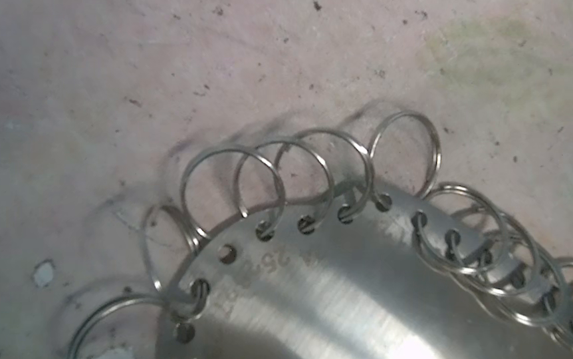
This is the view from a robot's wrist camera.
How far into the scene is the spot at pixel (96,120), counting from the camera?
About 10.6 cm.
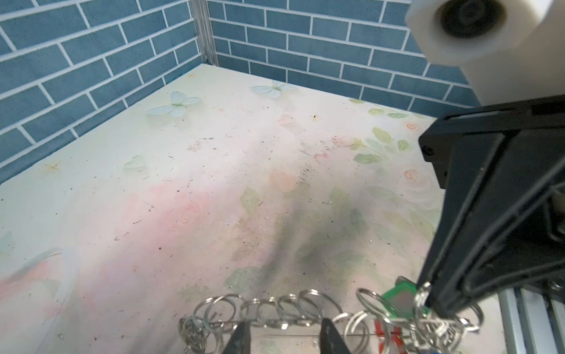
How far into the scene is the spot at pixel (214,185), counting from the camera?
About 36.8 cm.
